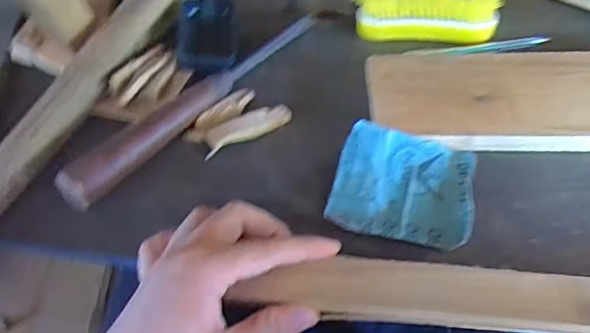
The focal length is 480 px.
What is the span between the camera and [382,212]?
331 mm

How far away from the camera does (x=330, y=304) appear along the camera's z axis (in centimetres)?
28.5

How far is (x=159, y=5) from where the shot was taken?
0.468 m

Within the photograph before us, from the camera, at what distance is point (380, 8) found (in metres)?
0.456

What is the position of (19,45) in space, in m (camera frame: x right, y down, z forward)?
(-0.260, -0.114, 0.451)

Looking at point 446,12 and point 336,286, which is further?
point 446,12

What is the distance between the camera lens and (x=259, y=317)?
0.272 meters

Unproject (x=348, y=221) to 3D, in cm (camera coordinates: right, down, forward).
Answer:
(3.6, 3.7, 32.5)

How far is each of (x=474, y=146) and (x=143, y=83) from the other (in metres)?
0.274

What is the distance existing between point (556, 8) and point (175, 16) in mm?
386

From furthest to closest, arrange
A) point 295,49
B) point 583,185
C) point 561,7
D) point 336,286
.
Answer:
point 561,7 > point 295,49 > point 583,185 > point 336,286

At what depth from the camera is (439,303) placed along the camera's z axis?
0.931 ft

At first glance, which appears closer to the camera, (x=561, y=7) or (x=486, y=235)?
(x=486, y=235)

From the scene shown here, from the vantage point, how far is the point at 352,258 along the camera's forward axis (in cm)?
30.0

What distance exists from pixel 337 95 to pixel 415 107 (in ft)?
0.214

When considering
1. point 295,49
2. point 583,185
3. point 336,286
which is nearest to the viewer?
point 336,286

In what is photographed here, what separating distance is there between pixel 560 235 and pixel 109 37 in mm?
395

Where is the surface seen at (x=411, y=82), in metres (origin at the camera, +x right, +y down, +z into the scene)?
(0.095, -0.069, 0.399)

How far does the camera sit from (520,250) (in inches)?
12.22

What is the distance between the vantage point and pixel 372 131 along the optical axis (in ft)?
1.171

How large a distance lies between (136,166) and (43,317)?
2.713 ft

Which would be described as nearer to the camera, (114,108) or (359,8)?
(114,108)

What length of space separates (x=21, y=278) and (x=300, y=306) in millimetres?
967
